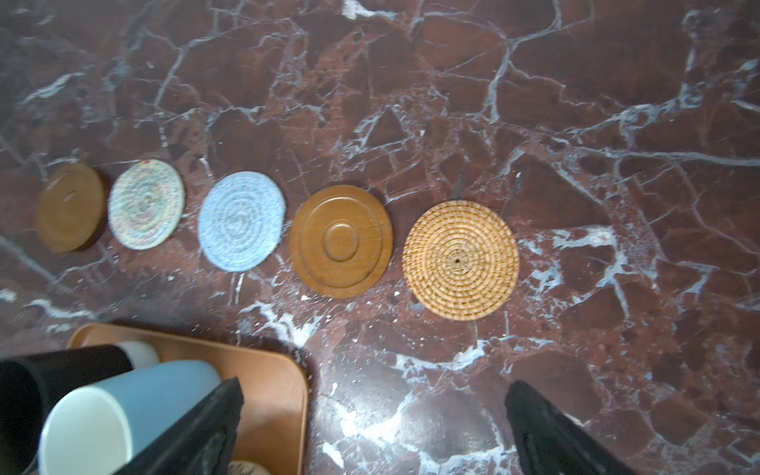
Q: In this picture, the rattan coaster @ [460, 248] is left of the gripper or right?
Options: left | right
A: right
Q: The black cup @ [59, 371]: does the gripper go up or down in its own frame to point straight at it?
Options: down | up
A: down
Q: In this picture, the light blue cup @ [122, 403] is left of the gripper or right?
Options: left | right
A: left
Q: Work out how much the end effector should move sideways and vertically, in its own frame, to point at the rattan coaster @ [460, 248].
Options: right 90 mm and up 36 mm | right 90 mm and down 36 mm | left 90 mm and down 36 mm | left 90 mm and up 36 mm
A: right 90 mm and down 36 mm
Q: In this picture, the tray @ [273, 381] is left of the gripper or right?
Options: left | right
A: left
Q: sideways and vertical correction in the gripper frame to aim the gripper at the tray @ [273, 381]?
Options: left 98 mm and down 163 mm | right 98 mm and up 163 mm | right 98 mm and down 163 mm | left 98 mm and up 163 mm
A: left 98 mm and down 163 mm
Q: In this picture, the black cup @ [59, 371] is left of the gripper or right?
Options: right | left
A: left
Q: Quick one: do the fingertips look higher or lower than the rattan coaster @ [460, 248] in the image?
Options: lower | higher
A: lower
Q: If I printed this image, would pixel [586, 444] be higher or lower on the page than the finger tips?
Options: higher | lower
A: lower
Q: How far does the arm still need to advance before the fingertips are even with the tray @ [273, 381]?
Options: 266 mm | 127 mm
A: 127 mm
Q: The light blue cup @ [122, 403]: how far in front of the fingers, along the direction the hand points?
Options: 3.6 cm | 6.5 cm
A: 6.5 cm
